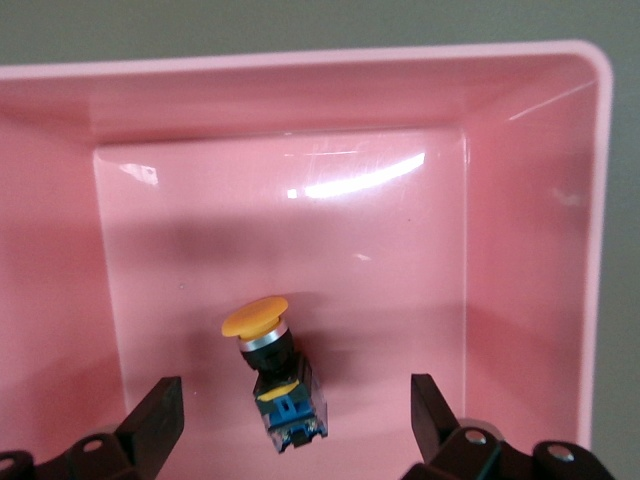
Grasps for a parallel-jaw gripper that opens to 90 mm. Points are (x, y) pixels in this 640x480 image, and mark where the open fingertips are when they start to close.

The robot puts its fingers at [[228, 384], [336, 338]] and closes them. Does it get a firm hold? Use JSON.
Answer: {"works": true}

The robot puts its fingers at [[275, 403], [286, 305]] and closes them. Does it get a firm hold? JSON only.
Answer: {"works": false, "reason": "too_narrow"}

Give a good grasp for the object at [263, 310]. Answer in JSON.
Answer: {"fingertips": [[242, 373], [321, 346]]}

